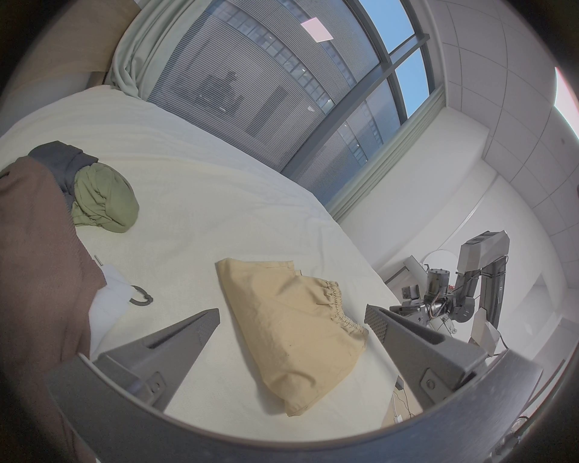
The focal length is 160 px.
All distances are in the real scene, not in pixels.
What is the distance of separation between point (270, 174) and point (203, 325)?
1.065m

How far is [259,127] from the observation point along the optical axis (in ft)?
3.617

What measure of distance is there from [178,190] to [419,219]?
2436mm

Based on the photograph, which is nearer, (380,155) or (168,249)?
(168,249)

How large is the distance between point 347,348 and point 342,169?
1867 millimetres

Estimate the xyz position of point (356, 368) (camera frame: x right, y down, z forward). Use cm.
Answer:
(14.9, 30.0, 25.9)

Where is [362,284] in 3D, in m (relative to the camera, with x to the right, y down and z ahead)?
(0.330, 0.232, 0.649)

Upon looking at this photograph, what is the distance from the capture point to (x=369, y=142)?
1.603 meters

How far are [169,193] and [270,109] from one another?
1.166 metres

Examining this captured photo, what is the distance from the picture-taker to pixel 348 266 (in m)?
0.701

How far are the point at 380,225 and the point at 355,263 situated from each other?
1463 mm

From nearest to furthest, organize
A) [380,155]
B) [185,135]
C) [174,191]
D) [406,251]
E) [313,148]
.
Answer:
[174,191], [185,135], [313,148], [380,155], [406,251]

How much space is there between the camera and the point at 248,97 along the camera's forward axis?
887mm

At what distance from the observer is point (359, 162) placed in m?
1.766

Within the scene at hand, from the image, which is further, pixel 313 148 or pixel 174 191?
pixel 313 148

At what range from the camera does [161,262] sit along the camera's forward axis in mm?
183

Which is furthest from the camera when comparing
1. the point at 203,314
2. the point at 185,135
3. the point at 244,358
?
the point at 185,135

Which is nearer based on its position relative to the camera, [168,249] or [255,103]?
[168,249]

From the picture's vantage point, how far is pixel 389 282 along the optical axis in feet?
6.669

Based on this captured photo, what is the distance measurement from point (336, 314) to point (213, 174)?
0.526 m

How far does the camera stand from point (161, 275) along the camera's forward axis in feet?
0.564

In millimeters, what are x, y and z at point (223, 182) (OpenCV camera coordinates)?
(-211, -160, 465)

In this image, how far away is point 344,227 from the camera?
7.205 feet
